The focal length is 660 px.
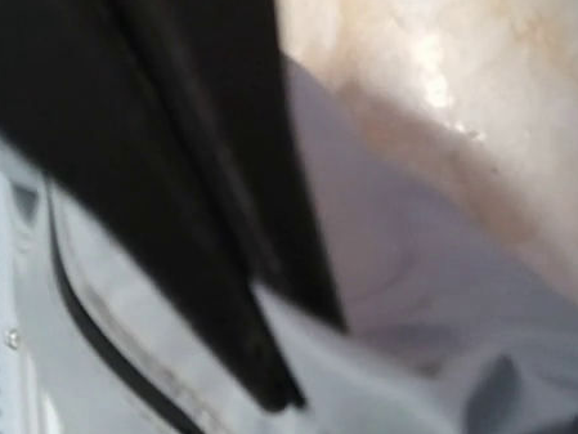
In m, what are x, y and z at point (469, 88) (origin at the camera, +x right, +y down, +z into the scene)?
(0.046, -0.032, 0.161)

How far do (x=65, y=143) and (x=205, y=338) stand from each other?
26mm

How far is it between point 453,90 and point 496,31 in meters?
0.02

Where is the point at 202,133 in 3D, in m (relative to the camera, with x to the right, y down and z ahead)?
(-0.008, -0.008, 0.059)

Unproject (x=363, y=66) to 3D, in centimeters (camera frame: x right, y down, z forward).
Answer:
(2.1, -4.3, 18.5)

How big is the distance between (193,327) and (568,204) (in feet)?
0.34

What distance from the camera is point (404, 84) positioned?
174 millimetres

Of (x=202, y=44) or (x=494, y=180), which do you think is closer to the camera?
(x=202, y=44)

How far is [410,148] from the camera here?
17.2cm

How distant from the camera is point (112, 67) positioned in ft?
0.18

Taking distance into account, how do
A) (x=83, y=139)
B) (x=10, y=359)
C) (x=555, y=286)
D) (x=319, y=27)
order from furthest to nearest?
(x=10, y=359) → (x=319, y=27) → (x=555, y=286) → (x=83, y=139)

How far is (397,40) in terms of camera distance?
0.582ft

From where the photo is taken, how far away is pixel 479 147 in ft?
0.52

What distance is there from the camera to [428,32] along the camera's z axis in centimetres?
17.1

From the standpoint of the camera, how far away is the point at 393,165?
0.17 m

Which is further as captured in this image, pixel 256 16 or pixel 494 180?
pixel 494 180

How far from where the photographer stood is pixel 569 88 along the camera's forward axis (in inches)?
5.67

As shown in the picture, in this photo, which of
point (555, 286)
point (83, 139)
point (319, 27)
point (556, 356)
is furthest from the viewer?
point (319, 27)

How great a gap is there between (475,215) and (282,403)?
0.313 feet

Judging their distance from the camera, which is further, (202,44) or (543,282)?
(543,282)

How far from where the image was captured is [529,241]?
0.482ft

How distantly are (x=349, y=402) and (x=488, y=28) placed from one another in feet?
0.40

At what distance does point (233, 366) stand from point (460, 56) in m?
0.12
